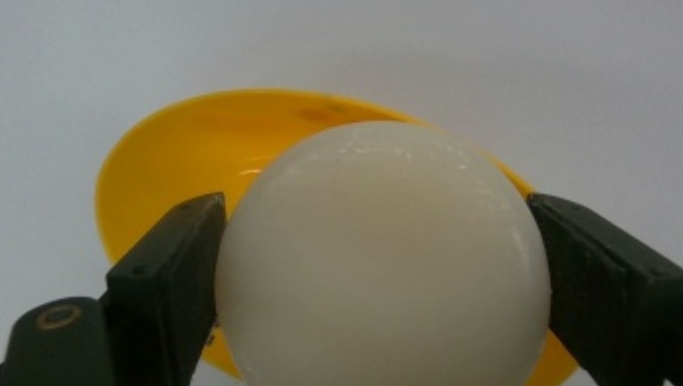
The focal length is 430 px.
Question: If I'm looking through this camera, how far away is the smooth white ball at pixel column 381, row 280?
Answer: Maybe 80 millimetres.

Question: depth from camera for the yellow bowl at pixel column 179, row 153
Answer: Roughly 118 millimetres.

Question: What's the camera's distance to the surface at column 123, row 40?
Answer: I'd estimate 167 millimetres.

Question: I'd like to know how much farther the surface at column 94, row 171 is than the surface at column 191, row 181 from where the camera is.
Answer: Close to 43 millimetres.

